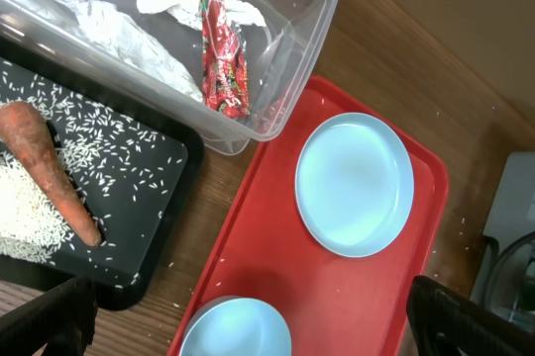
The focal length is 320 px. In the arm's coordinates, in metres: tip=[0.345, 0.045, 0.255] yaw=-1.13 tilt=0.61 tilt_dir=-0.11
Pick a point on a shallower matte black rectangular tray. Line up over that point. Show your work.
Shallower matte black rectangular tray: at (155, 188)
Going straight down, the gripper lands at: (168, 223)
Error right in the picture ≈ -0.013 m
Error up in the picture ≈ 0.037 m
Picture right, in the arm's axes = (cos(yaw), sin(yaw)) = (cos(-1.13), sin(-1.13)) = (0.427, -0.904)
Picture up, in the arm's axes = (-sin(yaw), cos(yaw)) = (0.904, 0.427)
Move = error right × picture right + error up × picture up = -0.013 × (0.427, -0.904) + 0.037 × (0.904, 0.427) = (0.028, 0.028) m
Target = tip + move = (0.345, 0.045) + (0.028, 0.028) = (0.373, 0.073) m
Distance to move = √(0.028² + 0.028²) = 0.040 m
Lined up before moving (within 0.02 m)? 0.040 ≥ 0.02, so no
